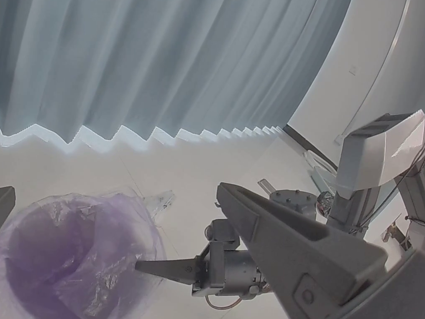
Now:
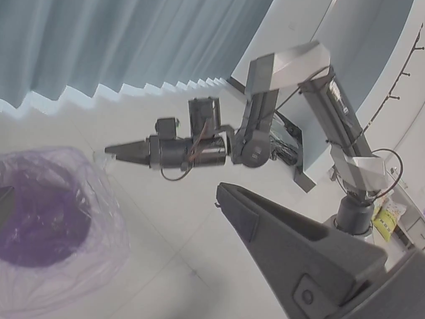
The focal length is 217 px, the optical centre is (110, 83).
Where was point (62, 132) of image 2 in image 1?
[111, 172]
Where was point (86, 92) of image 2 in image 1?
[141, 134]
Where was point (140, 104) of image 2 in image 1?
[194, 151]
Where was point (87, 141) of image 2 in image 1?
[137, 186]
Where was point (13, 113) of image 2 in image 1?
[62, 147]
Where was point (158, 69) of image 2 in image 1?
[217, 115]
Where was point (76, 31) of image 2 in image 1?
[139, 68]
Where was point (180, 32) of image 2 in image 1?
[242, 76]
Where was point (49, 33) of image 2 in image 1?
[111, 68]
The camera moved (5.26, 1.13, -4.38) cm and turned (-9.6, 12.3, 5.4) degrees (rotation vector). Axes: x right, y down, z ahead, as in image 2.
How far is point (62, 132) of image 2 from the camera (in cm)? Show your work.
Same point in image 1: (111, 172)
Lens distortion: too large to triangulate
Depth ~ 83.3 cm
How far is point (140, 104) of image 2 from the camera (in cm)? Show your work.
Same point in image 1: (194, 151)
Lens distortion: too large to triangulate
Depth ~ 123.3 cm
